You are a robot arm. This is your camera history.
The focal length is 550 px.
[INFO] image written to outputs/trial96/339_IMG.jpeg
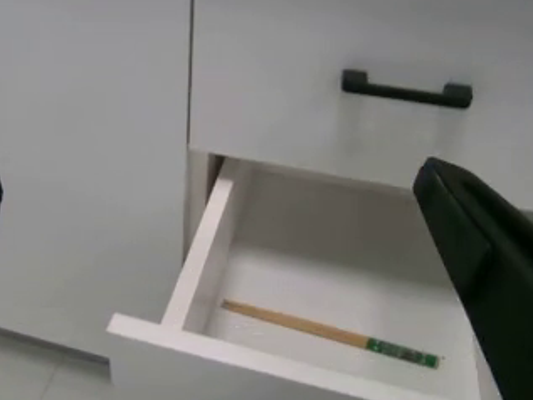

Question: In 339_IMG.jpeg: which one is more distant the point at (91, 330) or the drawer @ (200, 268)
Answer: The point at (91, 330)

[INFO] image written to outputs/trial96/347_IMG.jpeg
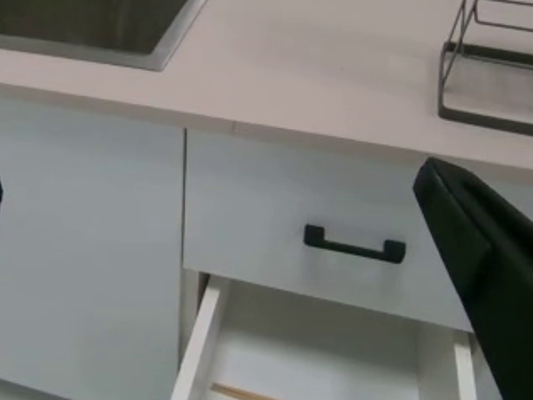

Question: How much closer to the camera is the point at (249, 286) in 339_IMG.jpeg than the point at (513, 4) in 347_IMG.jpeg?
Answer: 16.2 centimeters

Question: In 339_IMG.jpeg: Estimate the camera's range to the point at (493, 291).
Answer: 11.1 centimeters

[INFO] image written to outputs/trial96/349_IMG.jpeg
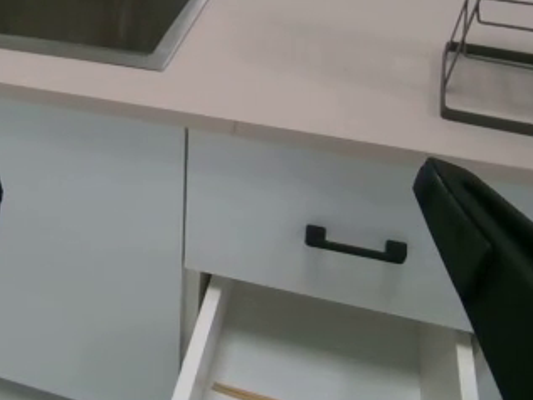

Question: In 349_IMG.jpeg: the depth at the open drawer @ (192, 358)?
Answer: 63.5 centimeters

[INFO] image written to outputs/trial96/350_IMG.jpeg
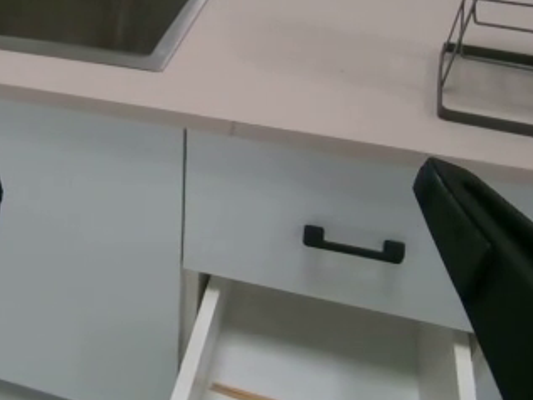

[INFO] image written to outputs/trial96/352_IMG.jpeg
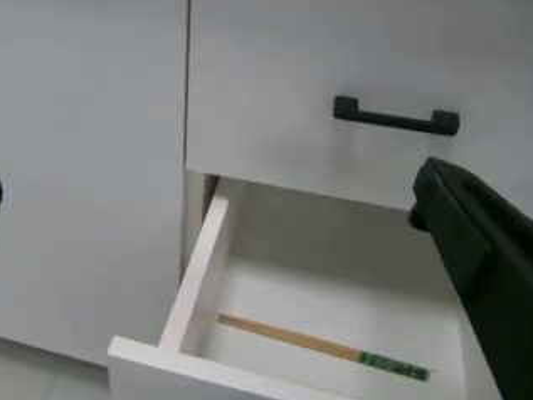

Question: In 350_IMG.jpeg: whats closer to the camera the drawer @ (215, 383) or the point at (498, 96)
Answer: The point at (498, 96)

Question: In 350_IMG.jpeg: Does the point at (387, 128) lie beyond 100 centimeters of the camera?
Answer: No

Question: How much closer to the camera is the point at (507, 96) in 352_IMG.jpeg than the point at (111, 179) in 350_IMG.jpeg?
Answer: 11.2 centimeters

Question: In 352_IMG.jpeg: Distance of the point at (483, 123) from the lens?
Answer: 50.9 centimeters

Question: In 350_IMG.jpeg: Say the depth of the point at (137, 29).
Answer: 92.1 centimeters

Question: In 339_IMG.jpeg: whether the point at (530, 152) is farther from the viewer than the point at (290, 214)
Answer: No

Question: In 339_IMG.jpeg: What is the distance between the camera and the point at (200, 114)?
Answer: 53.9 centimeters

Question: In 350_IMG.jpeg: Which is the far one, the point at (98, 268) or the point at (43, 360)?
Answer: The point at (43, 360)

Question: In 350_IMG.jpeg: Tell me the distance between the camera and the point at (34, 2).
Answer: 92.9 centimeters

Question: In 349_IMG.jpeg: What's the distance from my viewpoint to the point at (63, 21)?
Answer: 94.0 centimeters

